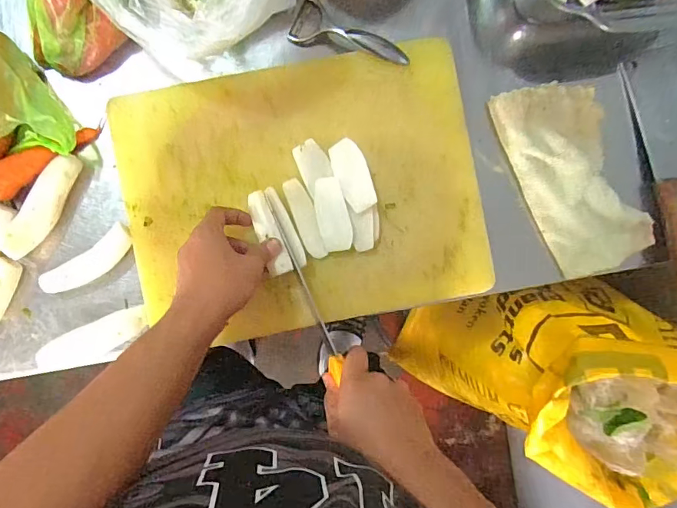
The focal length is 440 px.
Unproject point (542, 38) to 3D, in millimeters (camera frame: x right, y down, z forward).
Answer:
(250, -269, 582)

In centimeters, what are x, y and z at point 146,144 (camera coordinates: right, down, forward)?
(-21.5, -12.3, 47.2)

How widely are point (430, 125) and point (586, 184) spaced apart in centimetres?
19.1

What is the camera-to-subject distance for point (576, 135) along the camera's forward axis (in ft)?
1.82

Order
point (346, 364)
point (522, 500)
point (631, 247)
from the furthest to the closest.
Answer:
point (522, 500) > point (631, 247) > point (346, 364)

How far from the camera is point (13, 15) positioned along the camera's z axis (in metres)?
0.47

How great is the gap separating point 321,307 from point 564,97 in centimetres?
38.2

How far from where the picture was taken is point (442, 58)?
520 mm

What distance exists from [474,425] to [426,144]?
44.97 inches

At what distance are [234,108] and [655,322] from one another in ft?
2.14

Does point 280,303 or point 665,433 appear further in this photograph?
point 665,433

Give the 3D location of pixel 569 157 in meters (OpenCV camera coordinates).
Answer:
(0.263, -0.112, 0.545)

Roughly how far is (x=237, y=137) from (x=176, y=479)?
0.36 metres

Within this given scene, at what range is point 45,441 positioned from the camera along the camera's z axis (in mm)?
277

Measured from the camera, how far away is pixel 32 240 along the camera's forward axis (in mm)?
462

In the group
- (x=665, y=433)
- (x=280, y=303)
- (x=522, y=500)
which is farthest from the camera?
(x=522, y=500)

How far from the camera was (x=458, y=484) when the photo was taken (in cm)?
40.5

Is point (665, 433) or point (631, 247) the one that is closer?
point (631, 247)

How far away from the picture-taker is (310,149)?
505mm

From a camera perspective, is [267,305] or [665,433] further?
[665,433]

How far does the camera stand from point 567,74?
588mm

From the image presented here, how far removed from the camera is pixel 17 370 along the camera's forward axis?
0.49 meters

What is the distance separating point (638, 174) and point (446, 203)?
0.818ft
